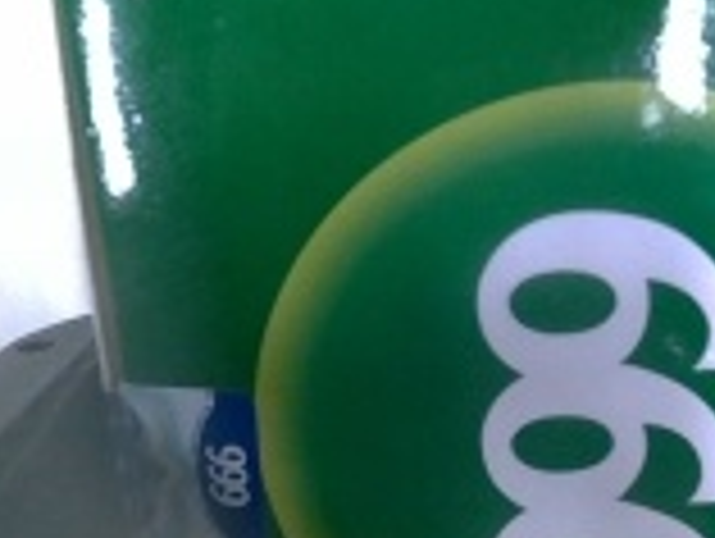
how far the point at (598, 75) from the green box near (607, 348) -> 19 mm
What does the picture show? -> A close-up of a shiny green surface with a yellow-edged circle and large pale digits turned sideways, with a dark grey object and a small blue patch behind it.
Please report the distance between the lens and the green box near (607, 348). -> 69 mm
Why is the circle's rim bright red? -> The circle's rim isn't red; it's yellowish.
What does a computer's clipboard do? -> It temporarily holds copied or cut data so it can be pasted elsewhere.
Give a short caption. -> Close-up of glossy green packaging
